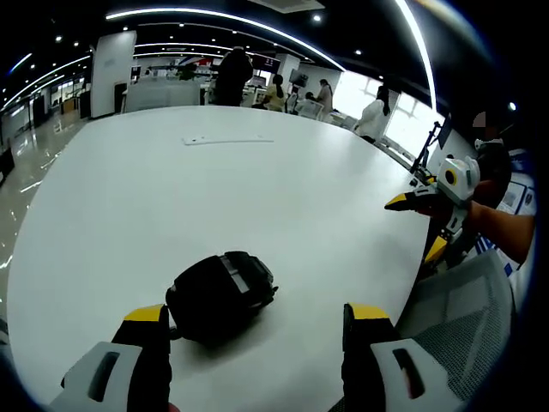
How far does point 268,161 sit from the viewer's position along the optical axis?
0.446 metres

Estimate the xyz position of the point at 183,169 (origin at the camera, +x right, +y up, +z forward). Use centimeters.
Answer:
(-16.6, 9.6, 33.3)

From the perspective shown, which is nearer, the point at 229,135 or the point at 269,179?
the point at 269,179

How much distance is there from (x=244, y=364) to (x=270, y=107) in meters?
3.587

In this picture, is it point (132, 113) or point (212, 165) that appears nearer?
point (212, 165)

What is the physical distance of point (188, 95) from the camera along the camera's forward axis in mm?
839

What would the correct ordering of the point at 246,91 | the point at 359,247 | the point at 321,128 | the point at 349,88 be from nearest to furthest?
1. the point at 359,247
2. the point at 321,128
3. the point at 246,91
4. the point at 349,88

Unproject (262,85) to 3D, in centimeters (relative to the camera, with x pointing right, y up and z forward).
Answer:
(-7.0, 281.5, 315.6)

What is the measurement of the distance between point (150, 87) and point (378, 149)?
6.060ft

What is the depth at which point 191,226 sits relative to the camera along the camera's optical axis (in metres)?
0.239

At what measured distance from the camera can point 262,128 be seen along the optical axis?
0.683 meters

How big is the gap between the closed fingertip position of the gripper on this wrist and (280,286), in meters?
0.096

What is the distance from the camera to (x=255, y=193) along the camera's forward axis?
0.330 meters

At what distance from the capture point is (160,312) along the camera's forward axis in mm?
81

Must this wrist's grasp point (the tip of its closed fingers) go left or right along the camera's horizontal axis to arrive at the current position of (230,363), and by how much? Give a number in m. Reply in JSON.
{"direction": "left", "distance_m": 0.036}

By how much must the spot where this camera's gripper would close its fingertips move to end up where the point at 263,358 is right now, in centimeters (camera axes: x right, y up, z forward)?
(-0.5, -7.9, 2.3)

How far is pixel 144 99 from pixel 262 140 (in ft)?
2.543

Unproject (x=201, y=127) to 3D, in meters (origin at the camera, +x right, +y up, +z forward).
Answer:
(-0.220, 0.307, 0.543)

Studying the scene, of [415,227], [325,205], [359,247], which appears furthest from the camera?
[415,227]

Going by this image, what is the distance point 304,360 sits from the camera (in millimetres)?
143

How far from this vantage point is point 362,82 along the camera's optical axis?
13.051 feet

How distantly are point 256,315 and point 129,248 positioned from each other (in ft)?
0.576

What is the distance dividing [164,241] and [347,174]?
555 mm

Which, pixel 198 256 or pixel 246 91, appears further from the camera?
pixel 246 91

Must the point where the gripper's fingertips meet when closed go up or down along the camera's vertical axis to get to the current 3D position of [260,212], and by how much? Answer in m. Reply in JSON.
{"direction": "up", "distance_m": 0.066}

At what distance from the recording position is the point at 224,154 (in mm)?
423

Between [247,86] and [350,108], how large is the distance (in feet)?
11.662
